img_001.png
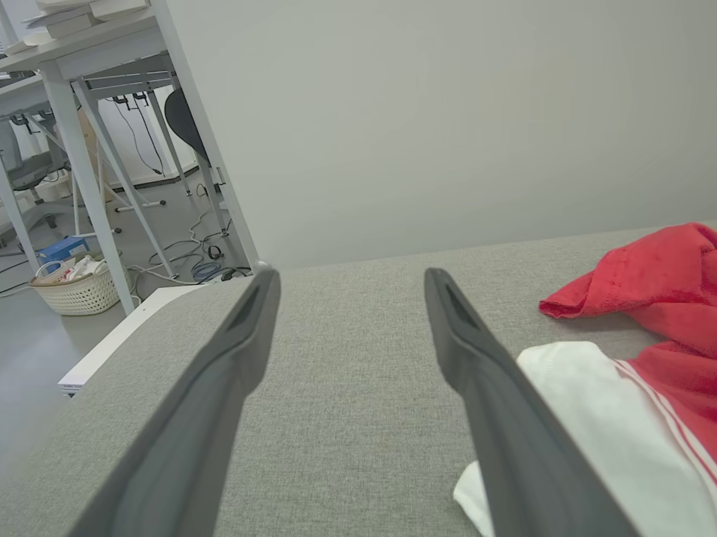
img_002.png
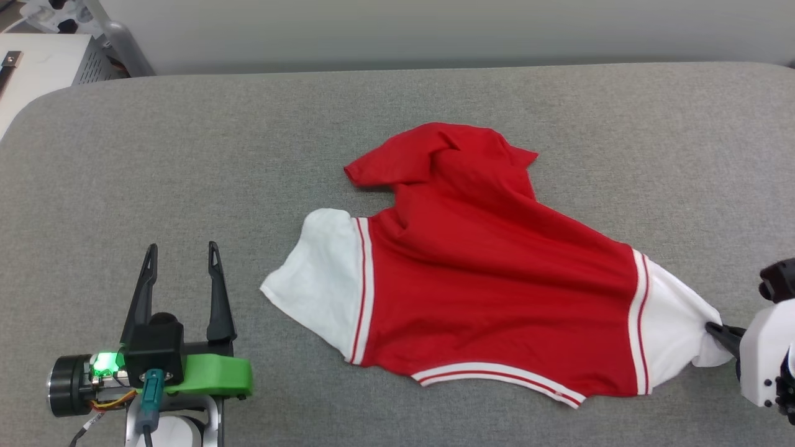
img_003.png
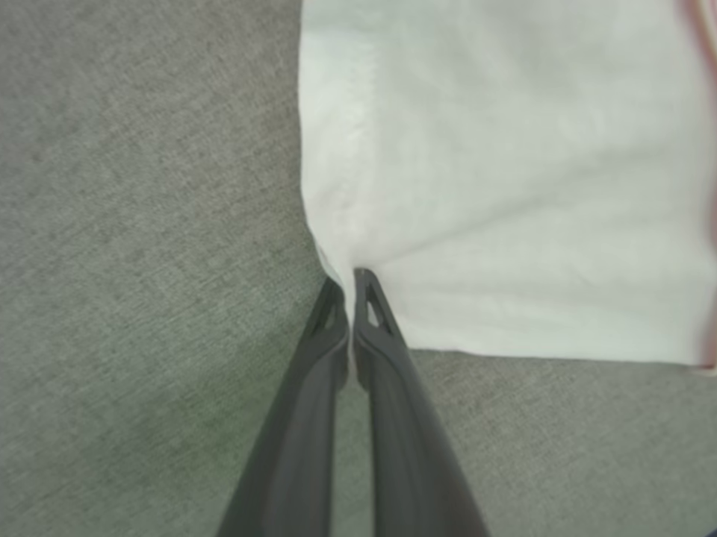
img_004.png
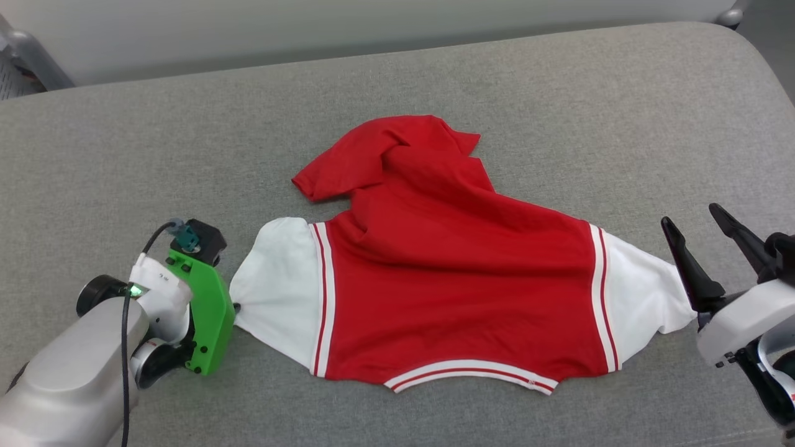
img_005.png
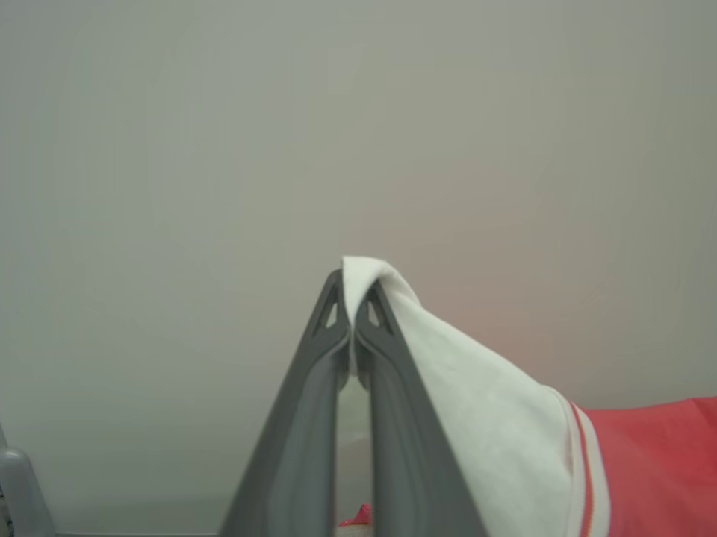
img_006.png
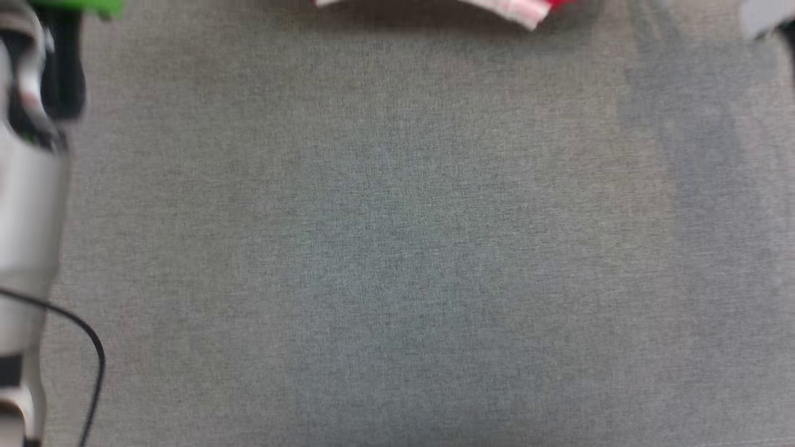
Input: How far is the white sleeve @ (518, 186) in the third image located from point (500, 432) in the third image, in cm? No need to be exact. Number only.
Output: 7
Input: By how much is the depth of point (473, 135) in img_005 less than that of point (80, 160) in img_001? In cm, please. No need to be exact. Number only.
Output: 52
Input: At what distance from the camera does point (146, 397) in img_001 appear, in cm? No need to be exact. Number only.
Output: 32
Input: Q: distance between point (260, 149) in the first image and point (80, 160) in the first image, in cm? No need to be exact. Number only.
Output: 61
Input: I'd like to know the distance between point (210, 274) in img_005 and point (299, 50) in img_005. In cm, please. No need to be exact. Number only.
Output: 24
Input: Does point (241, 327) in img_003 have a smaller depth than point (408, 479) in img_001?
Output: yes
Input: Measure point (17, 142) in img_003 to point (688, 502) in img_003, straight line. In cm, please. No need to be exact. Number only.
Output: 24
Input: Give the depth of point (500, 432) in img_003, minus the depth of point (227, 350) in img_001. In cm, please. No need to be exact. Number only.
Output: 4
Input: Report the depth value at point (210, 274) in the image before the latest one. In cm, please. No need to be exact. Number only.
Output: 38
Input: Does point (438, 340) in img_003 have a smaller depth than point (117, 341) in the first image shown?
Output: yes
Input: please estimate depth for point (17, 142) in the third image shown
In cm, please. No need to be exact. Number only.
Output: 8
